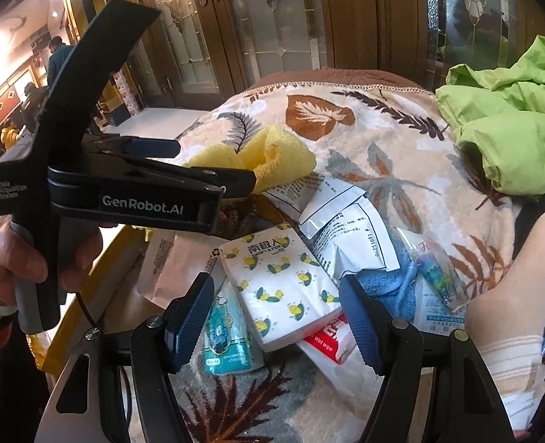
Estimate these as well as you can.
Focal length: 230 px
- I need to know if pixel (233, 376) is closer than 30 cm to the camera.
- yes
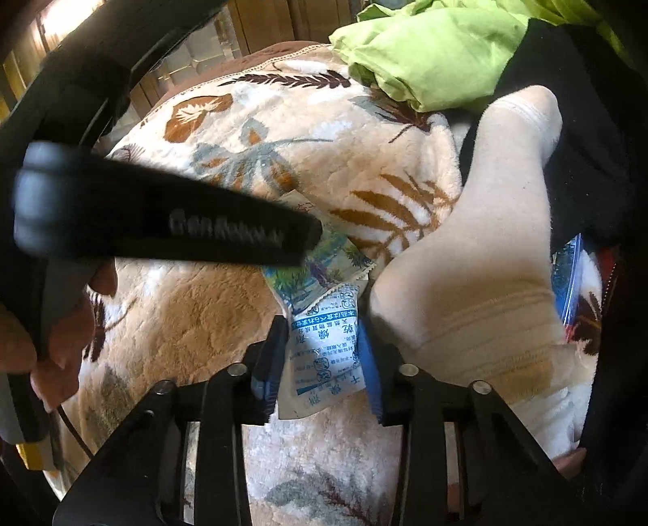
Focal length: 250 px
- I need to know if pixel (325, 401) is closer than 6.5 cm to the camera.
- no
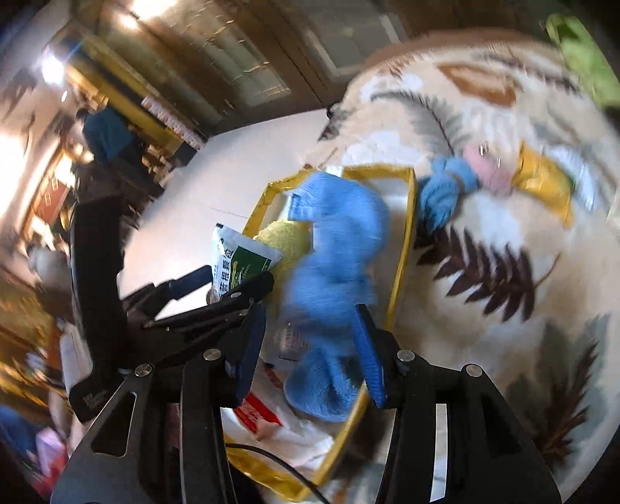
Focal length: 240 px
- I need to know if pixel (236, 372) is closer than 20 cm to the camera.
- yes
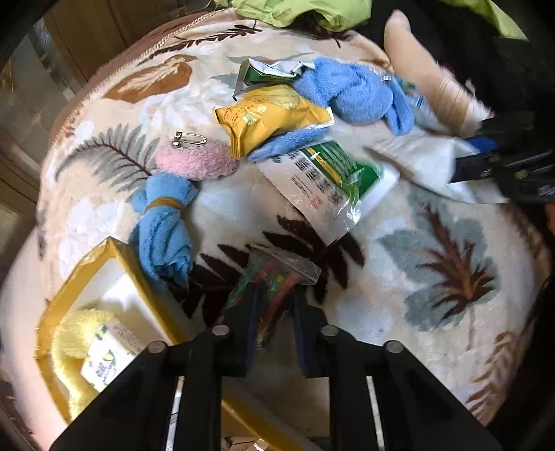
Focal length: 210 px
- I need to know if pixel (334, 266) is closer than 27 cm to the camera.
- yes
